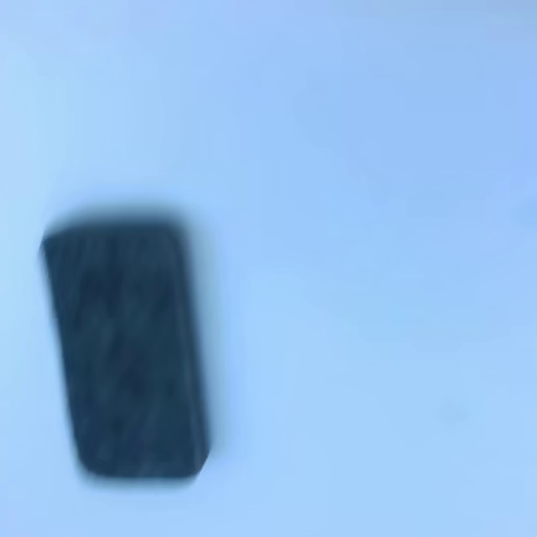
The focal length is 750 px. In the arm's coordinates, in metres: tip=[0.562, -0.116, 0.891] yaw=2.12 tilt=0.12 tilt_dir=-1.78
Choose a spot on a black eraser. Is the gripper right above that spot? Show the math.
Black eraser: pixel (118, 274)
Where the gripper would land: (293, 242)
Gap right in the image ≈ -0.067 m
Gap up in the image ≈ -0.010 m
Image right, in the arm's axes = (cos(yaw), sin(yaw)) = (cos(2.12), sin(2.12)) = (-0.522, 0.853)
Image up, in the arm's axes = (-sin(yaw), cos(yaw)) = (-0.853, -0.522)
Move = gap right × image right + gap up × image up = -0.067 × (-0.522, 0.853) + (-0.010) × (-0.853, -0.522) = (0.044, -0.052) m
Target = tip + move = (0.562, -0.116) + (0.044, -0.052) = (0.606, -0.168) m
Distance to move = √(0.044² + (-0.052)²) = 0.068 m
Lined up (within 0.02 m)? 0.068 ≥ 0.02, so no
